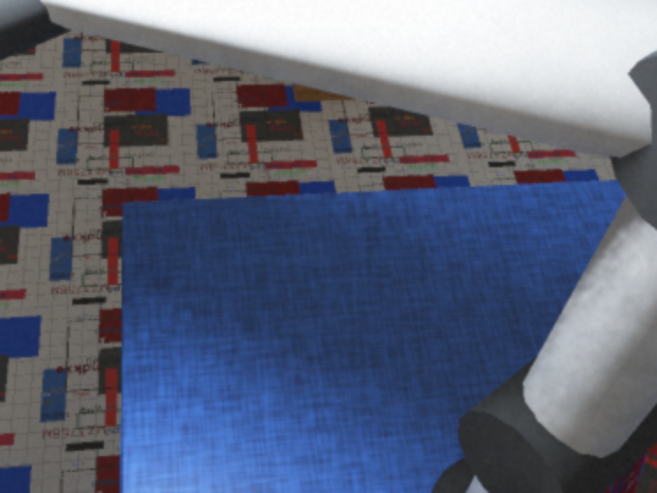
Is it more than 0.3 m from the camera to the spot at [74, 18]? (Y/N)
Y
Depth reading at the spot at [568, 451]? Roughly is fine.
0.55 m
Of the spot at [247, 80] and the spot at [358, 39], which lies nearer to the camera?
The spot at [358, 39]
